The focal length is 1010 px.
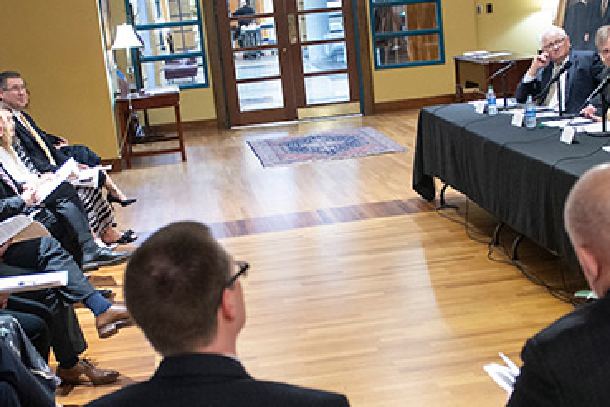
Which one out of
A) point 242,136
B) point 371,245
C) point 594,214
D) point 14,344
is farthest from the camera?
point 242,136

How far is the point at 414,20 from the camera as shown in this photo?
520 inches

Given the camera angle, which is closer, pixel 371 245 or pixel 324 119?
pixel 371 245

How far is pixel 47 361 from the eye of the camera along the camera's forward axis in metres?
4.44

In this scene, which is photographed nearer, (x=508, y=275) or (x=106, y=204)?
(x=508, y=275)

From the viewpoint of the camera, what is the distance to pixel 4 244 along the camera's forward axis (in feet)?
14.5

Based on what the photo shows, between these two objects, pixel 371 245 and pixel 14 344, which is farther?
pixel 371 245

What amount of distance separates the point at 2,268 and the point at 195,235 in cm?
308

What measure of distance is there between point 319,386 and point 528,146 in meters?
2.02

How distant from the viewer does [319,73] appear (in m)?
13.3

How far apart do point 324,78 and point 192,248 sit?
11851mm

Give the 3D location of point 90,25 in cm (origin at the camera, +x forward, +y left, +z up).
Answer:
(1068, 218, 181)

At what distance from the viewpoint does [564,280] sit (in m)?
5.26

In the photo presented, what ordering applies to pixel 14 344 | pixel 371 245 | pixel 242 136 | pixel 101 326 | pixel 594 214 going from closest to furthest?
pixel 594 214 < pixel 14 344 < pixel 101 326 < pixel 371 245 < pixel 242 136

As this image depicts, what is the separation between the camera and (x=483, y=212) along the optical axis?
277 inches

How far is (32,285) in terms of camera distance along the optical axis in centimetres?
389

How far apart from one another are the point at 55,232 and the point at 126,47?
18.8 ft

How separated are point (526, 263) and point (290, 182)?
3535 mm

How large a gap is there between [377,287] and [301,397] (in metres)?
4.03

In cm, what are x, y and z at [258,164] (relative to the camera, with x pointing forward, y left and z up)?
(1005, 45, 37)

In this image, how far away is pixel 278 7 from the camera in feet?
42.9

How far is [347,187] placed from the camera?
8410 millimetres

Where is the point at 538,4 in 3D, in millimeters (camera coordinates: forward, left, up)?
(13253, -3057, 2600)
